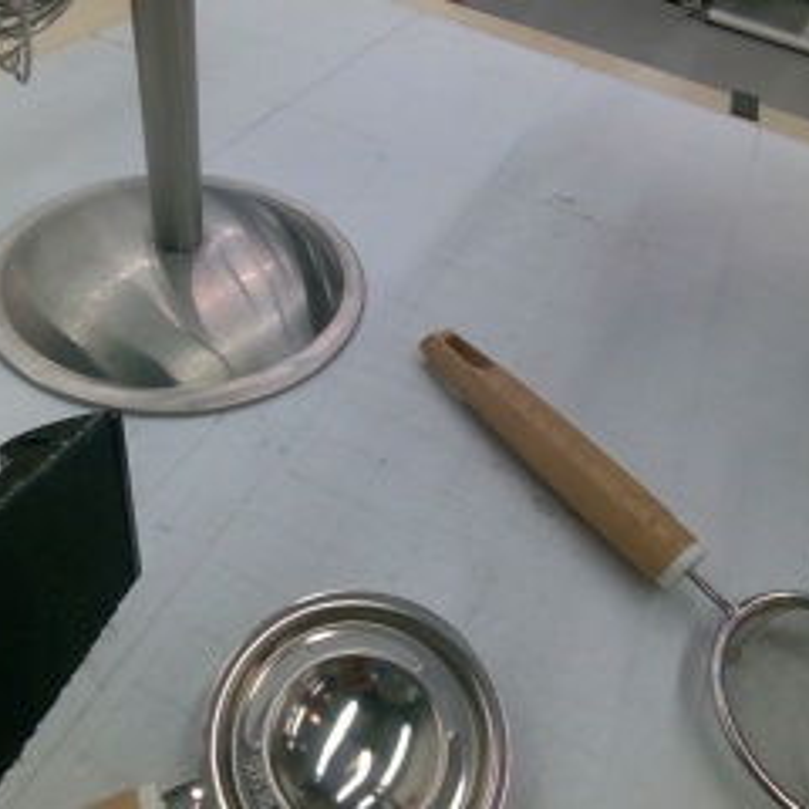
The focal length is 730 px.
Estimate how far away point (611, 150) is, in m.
0.43
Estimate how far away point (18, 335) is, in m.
0.25
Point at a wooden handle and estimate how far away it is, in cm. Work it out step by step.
Position in the image: (564, 460)
Endpoints: (430, 338), (686, 568)
Size in the image = sqrt((686 - 430)^2 + (568 - 338)^2) = 344 px
True size ≈ 11.9 cm
Depth = focal length * true size / size in the image = 730 * 11.9 / 344 = 25.3 cm
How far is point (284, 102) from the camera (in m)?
0.41
